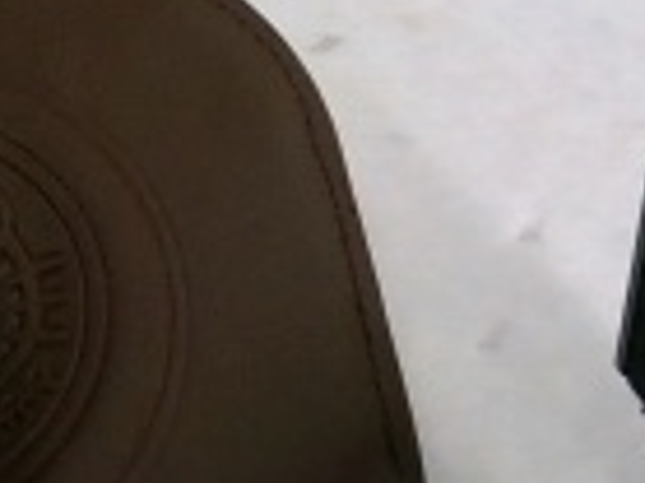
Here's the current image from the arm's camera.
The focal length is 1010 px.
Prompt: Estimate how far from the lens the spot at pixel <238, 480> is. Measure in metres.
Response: 0.104 metres

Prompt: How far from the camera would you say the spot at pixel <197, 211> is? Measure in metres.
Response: 0.117 metres

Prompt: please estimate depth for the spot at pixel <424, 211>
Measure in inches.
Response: 5.9 inches

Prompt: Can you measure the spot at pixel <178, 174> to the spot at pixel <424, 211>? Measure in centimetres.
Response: 4.4 centimetres

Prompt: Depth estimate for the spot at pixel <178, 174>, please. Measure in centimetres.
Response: 11.9 centimetres

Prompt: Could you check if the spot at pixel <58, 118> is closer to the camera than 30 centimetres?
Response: Yep

